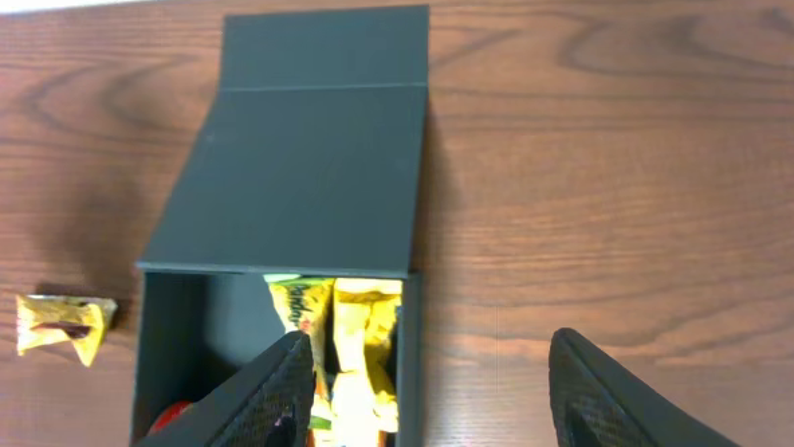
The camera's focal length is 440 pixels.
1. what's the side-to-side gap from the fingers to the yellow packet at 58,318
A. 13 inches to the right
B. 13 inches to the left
B
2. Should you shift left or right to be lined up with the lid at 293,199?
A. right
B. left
B
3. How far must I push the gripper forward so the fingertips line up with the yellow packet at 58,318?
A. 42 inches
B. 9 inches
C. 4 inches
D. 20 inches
B
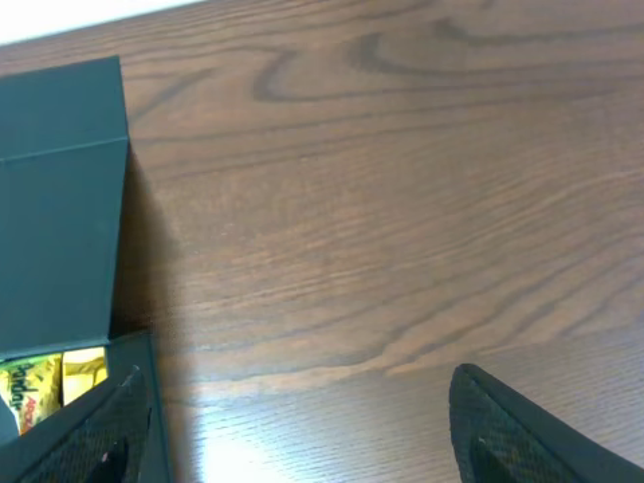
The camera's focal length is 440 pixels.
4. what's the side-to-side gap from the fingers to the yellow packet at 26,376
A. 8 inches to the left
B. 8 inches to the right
A
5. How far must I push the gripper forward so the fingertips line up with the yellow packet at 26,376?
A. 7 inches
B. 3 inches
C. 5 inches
A
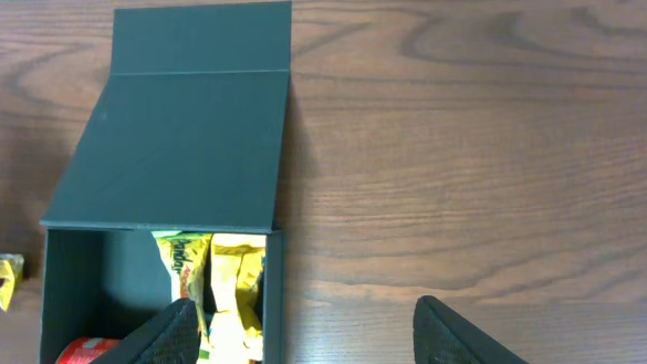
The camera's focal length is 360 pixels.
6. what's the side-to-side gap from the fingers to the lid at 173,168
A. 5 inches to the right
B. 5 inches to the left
B
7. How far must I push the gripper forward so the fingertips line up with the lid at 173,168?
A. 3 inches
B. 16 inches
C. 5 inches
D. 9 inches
D
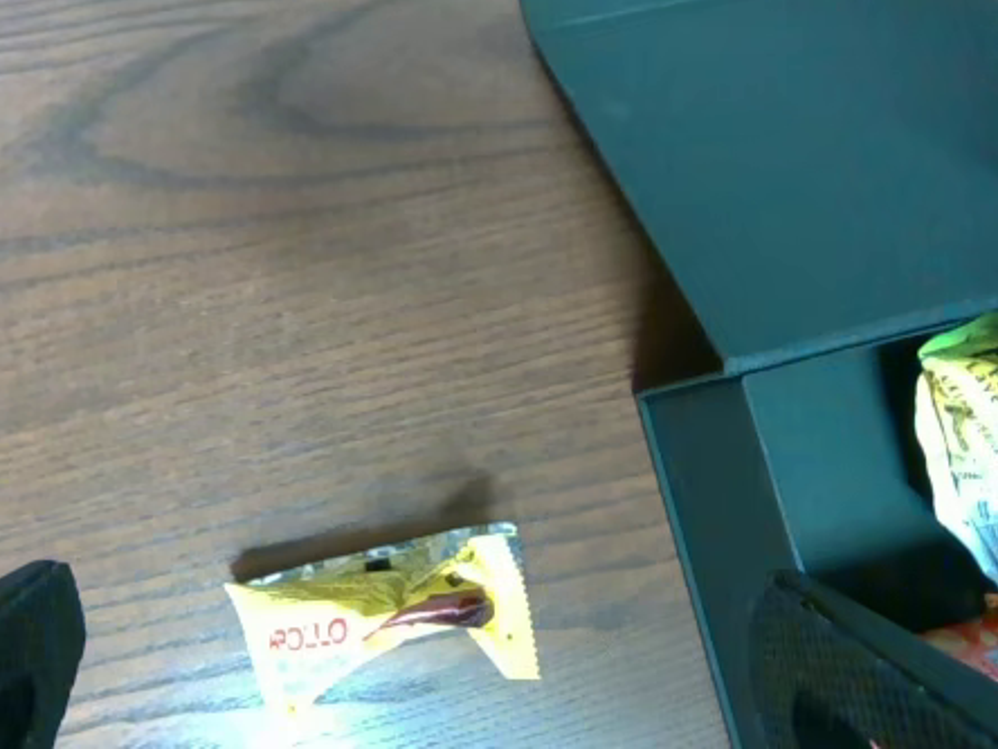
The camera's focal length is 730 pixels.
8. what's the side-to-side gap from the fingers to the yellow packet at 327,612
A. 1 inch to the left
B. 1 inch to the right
A
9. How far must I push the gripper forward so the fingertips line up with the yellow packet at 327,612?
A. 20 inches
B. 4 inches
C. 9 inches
B
